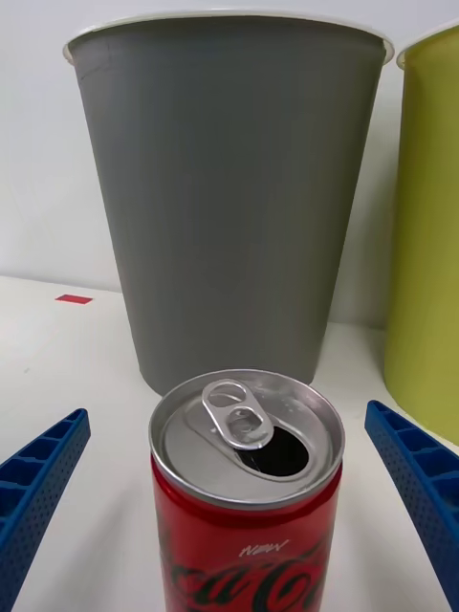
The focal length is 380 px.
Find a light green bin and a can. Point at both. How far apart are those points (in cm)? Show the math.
Light green bin: pixel (423, 335), depth ≈ 24.0 cm
Can: pixel (246, 490), depth ≈ 8.2 cm
Offset in the image plane ≈ 12.4 cm
Depth offset = 24.0 − 8.2 = 15.8 cm
Total distance = √(offset in the image plane² + depth offset²) = √(12.4² + 15.8²) = 20.1 cm
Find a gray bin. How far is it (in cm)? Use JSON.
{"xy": [229, 184], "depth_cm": 19.3}
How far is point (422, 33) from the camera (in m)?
0.294
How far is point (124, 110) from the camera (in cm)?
18.8
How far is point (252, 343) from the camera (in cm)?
24.5
